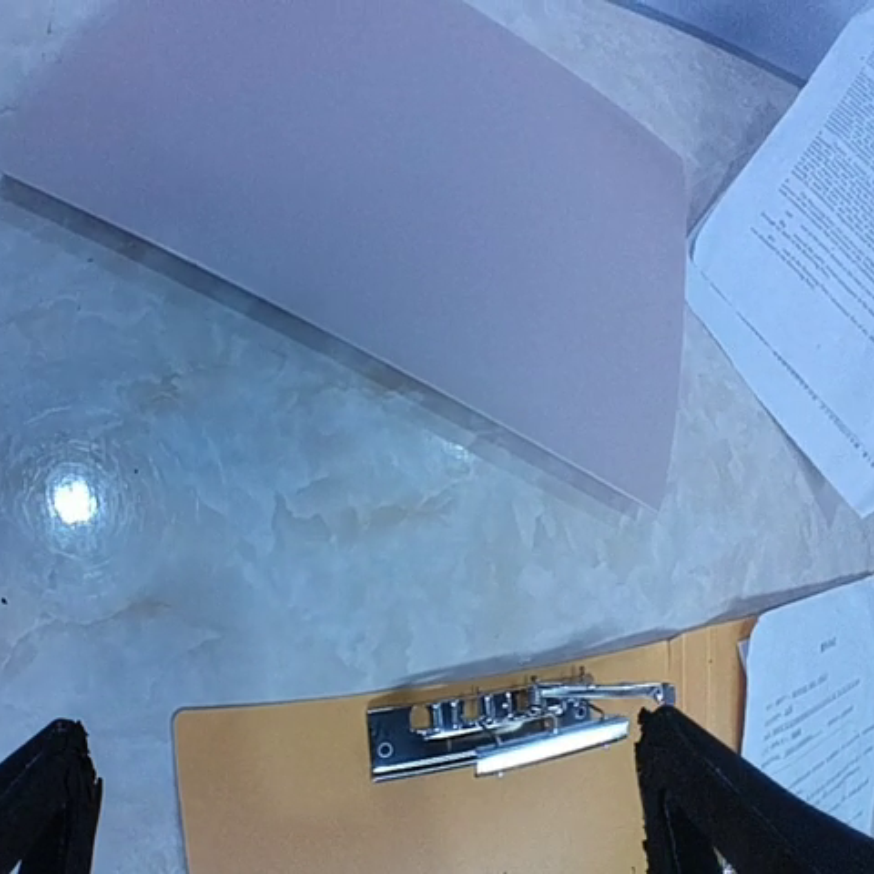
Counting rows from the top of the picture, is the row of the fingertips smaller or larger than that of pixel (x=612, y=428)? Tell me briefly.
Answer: The row number is larger for the fingertips.
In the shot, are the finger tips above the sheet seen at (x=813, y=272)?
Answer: No.
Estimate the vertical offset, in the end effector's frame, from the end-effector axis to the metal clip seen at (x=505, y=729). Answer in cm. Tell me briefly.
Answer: It's 10.7 cm down in the gripper's frame.
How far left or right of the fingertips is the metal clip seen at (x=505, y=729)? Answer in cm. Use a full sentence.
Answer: With respect to the gripper tips, the lateral displacement of the metal clip seen at (x=505, y=729) is 5.5 cm to the right.
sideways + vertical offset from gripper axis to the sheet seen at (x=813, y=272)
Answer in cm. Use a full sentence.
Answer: It's 26.5 cm to the right and 4.2 cm up in the gripper's frame.
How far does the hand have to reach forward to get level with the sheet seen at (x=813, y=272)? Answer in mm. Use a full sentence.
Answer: Along the tool axis, the sheet seen at (x=813, y=272) sits beyond the tool tip by 247 mm.
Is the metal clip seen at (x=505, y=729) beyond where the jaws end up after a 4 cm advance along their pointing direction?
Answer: Yes.
